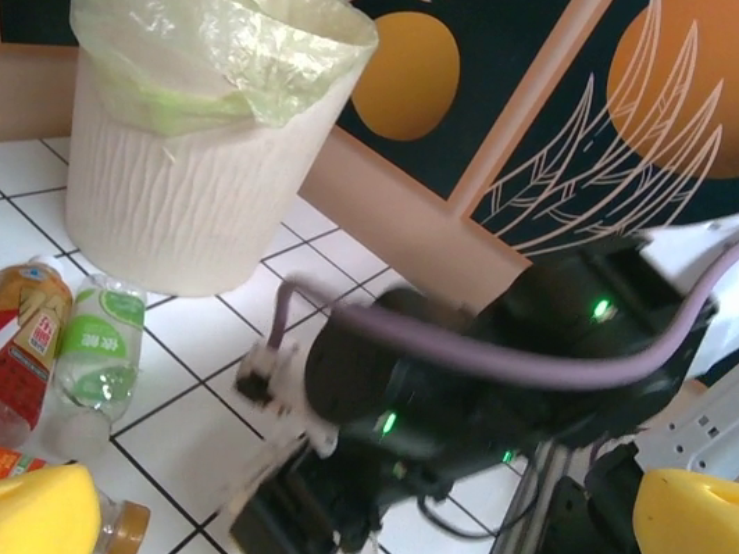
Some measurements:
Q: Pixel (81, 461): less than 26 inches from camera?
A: Yes
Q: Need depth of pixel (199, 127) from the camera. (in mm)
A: 426 millimeters
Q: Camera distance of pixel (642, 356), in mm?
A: 217 millimeters
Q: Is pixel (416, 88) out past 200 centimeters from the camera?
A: No
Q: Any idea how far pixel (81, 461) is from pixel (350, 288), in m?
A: 0.410 meters
